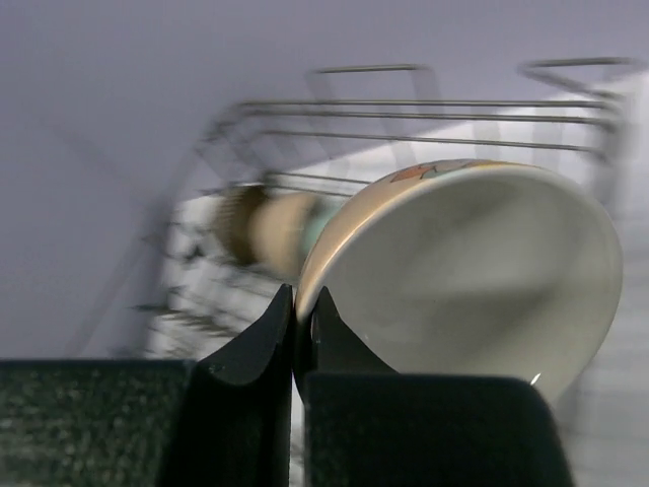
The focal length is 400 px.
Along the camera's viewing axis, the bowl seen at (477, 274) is 17 cm out.
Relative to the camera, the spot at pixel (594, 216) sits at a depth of 13 cm.
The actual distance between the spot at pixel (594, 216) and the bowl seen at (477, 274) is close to 5 cm.
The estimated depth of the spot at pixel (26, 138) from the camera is 57 cm.
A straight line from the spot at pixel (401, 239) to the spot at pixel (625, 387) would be 37 cm long.
